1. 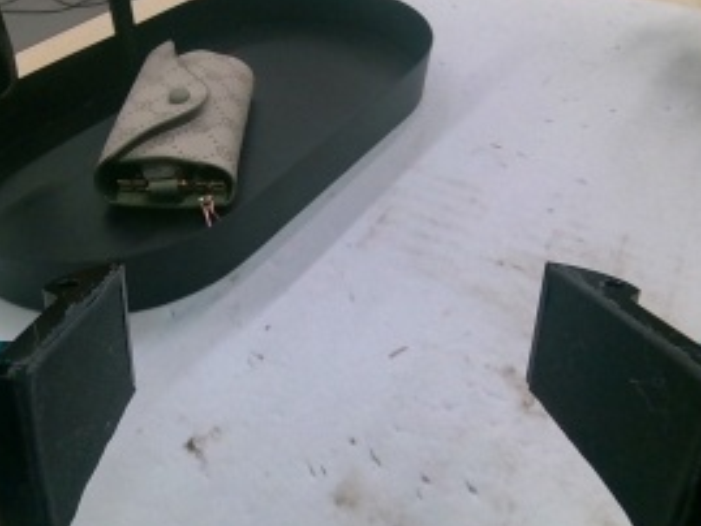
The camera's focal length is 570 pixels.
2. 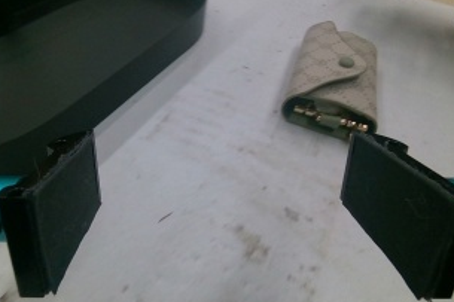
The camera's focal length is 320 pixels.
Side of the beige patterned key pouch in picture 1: left.
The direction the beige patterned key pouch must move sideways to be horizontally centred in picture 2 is left.
